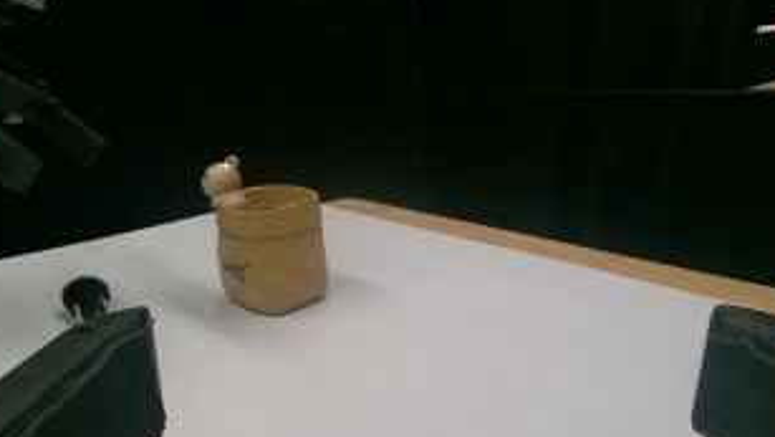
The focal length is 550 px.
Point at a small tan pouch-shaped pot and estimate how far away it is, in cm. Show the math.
Location: (271, 241)
Opposite edges: (218, 256), (320, 243)
Span in pixels = sqrt((320 - 218)^2 + (256 - 243)^2) = 103 px
Physical span ≈ 7.5 cm
Distance = focal length * physical span / span in pixels = 550 * 7.5 / 103 = 40.0 cm
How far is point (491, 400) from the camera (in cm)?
28.2
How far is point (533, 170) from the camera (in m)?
1.542
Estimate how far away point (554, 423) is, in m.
0.261
